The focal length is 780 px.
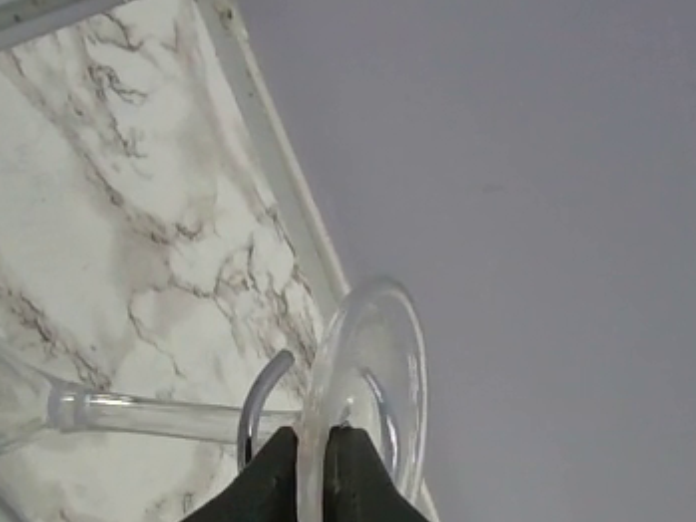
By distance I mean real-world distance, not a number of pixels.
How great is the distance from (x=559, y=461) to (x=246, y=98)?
1.057ft

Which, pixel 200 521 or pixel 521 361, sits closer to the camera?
pixel 200 521

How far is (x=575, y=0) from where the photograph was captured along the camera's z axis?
15.17 inches

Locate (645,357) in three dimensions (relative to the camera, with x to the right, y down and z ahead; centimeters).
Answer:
(17.7, 5.8, 45.9)

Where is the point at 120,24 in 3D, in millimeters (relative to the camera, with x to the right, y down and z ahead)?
(-117, -120, 416)

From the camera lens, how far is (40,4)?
392mm

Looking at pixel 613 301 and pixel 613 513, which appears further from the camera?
pixel 613 513

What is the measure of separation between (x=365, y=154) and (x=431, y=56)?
0.082m

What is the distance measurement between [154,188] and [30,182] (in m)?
0.071

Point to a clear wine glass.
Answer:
(375,379)

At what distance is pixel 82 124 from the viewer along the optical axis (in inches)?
15.56

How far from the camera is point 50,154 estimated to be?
380 millimetres

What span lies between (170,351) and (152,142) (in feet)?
0.372

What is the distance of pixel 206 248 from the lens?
1.490 feet

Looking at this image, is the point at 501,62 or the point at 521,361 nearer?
the point at 501,62

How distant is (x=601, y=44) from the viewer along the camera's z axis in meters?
0.388

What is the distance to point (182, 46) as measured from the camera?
44.9 centimetres

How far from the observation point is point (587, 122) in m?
0.411
